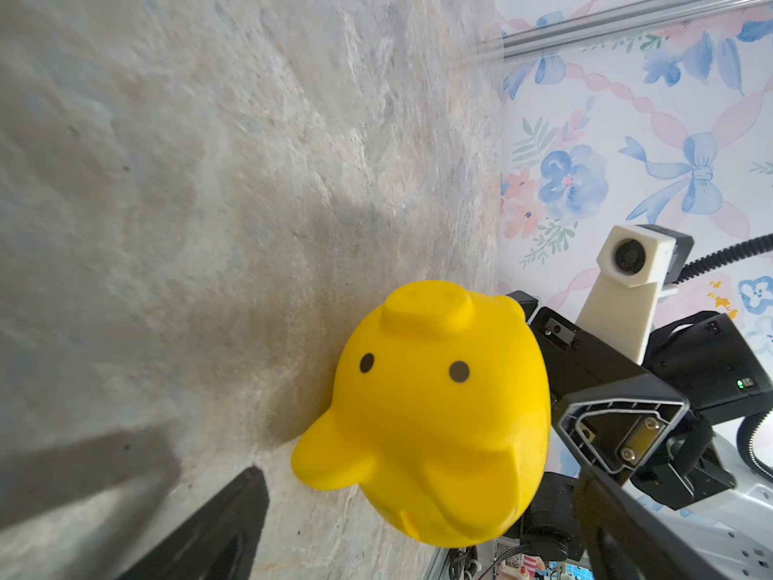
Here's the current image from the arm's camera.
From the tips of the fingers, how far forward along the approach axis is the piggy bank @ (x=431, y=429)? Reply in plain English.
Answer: Ignoring sideways offset, the piggy bank @ (x=431, y=429) is ahead of the fingertips along the gripper's axis by 0.013 m.
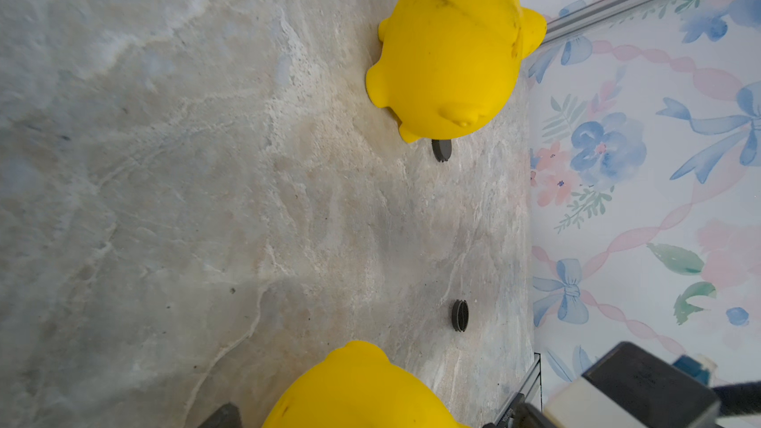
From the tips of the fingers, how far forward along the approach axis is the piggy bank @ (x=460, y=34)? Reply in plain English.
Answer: Ignoring sideways offset, the piggy bank @ (x=460, y=34) is ahead of the fingertips along the gripper's axis by 0.154 m.
